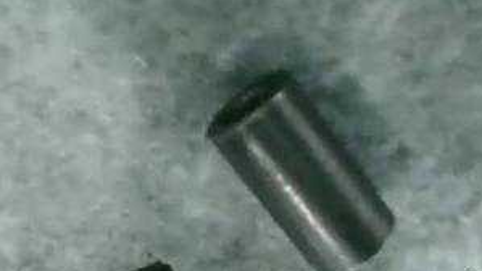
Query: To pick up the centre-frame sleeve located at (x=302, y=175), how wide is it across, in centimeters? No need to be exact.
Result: approx. 2cm
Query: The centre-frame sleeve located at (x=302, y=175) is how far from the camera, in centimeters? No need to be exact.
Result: approx. 13cm
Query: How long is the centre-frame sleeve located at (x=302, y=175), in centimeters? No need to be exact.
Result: approx. 4cm
